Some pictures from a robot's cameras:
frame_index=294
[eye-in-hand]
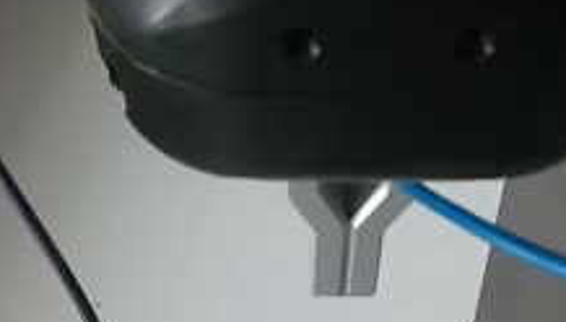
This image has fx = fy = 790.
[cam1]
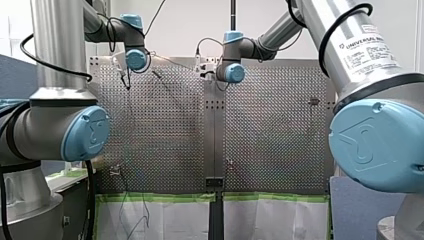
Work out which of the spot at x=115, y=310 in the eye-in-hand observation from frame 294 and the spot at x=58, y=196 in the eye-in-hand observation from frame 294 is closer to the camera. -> spot at x=115, y=310 in the eye-in-hand observation from frame 294
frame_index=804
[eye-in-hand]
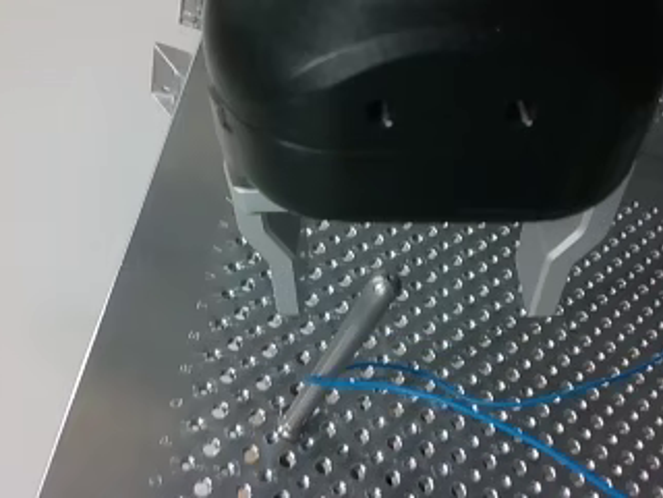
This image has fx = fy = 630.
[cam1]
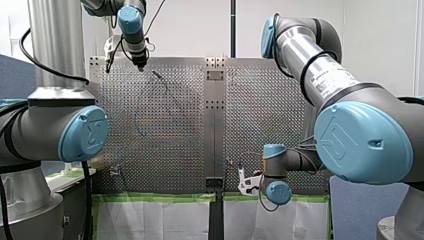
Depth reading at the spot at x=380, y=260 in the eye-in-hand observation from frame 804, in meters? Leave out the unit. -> 0.43
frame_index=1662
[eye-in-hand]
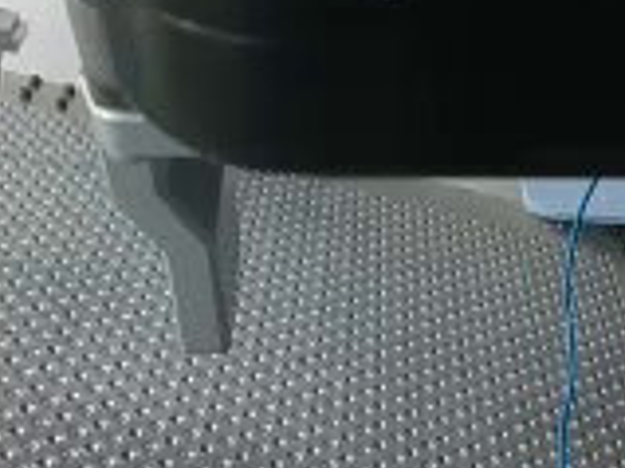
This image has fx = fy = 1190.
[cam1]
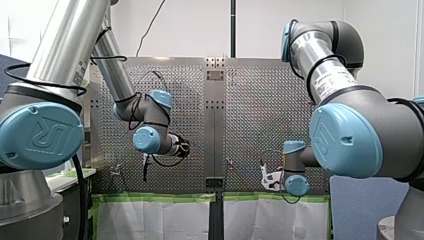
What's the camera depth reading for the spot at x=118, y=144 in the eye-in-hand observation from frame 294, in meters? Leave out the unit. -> 1.68
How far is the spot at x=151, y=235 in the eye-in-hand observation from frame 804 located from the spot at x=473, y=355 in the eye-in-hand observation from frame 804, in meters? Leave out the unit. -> 0.22
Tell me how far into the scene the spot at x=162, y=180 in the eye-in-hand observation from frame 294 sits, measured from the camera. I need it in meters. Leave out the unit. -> 1.54
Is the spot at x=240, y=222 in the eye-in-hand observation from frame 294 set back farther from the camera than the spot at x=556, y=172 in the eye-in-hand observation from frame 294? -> yes
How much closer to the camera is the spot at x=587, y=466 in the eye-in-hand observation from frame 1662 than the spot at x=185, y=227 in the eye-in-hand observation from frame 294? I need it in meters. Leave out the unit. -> 0.69
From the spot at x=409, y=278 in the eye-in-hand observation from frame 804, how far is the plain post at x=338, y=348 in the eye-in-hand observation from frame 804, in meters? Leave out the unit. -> 0.17
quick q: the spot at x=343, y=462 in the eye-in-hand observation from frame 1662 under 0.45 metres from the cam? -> no
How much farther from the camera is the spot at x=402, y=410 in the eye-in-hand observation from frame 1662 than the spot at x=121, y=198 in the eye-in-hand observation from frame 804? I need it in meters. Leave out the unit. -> 0.32
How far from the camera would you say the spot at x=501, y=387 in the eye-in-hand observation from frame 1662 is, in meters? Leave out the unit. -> 0.79
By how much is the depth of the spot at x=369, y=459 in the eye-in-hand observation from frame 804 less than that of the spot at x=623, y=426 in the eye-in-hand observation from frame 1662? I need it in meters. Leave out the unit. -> 0.44
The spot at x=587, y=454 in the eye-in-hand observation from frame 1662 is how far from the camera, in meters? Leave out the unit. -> 0.75
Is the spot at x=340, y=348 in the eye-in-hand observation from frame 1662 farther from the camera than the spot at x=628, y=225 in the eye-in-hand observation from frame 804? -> yes
